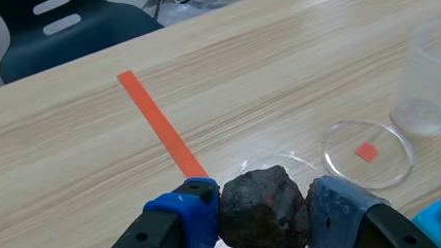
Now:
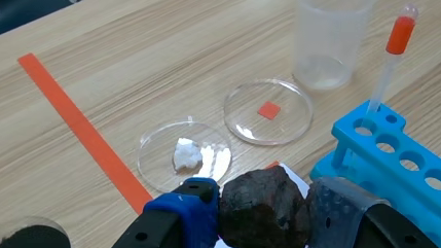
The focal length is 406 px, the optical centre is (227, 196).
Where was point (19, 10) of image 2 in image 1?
[102, 21]
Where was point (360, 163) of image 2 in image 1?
out of view
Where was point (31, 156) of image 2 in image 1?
[129, 174]
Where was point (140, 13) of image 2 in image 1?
[236, 40]
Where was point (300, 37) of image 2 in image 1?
[409, 82]
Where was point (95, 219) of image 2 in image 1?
hidden
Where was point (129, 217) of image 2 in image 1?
[224, 247]
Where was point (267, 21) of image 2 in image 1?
[364, 58]
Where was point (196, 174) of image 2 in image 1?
hidden
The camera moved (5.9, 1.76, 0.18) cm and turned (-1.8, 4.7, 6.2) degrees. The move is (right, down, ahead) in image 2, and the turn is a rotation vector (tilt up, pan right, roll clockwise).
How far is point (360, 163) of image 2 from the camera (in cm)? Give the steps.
Same point in image 1: out of view, so can't triangulate
Depth ≈ 32.6 cm
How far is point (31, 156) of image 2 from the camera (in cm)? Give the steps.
Same point in image 1: (129, 174)
Lens distortion: small
With the camera's turn undone = (129, 174) rotated by (1.8, -4.7, -6.2) degrees = (90, 173)
Shift in x = 90 - 31 = 59 px
Pixels from centre = 90 - 227 = -137 px
Depth = (focal length · move right - pixels from centre · move ahead) / shift = (406 · 5.9 - (-137) · 0.18) / 59 = (2395.4 - (-24.66)) / 59 = 2420.06 / 59 = 41.0 cm
